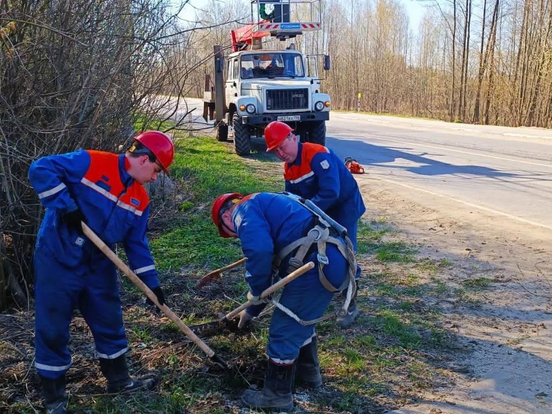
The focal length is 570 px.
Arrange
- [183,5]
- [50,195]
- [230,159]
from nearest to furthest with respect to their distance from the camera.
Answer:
[50,195] → [183,5] → [230,159]

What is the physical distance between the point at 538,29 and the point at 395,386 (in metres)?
27.0

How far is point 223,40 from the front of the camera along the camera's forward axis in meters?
9.07

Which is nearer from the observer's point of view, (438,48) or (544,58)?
(544,58)

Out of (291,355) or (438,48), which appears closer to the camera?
(291,355)

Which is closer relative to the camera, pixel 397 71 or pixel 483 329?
pixel 483 329

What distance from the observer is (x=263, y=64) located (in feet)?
49.1

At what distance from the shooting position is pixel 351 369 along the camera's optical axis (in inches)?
154

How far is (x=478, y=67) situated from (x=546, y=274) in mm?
25159

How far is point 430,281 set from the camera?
18.2 feet

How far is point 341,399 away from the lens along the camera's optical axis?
3578 mm

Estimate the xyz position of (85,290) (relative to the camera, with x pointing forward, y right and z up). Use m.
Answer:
(3.39, -1.14, -0.50)

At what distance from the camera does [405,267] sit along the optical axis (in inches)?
236

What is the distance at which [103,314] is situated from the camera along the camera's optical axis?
347 centimetres

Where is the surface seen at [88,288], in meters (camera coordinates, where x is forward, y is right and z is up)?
(3.38, -1.12, -0.48)

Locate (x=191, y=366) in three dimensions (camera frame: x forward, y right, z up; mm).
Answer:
(3871, -579, -1088)

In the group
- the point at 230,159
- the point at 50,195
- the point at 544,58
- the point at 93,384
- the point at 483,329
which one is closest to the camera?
the point at 50,195

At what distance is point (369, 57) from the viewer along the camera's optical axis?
43937mm

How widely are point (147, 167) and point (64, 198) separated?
49 centimetres

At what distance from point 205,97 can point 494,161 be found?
1035 cm

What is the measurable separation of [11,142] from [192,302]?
197 cm

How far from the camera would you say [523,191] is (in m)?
9.51

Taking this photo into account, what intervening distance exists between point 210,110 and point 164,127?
12.9 m
